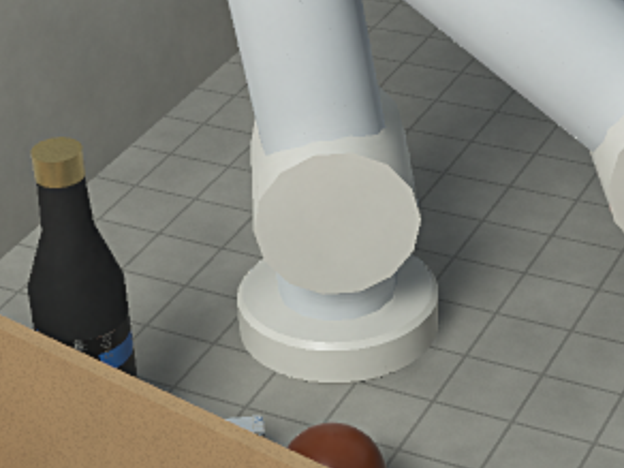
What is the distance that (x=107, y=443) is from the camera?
0.964m

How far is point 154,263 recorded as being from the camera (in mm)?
1345

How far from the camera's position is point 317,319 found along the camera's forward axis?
1.211 meters

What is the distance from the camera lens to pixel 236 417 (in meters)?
1.133

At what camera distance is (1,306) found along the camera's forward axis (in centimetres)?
130.5

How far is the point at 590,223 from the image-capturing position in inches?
53.75

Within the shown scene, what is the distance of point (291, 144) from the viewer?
114.0cm

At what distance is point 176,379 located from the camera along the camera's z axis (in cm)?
121.8
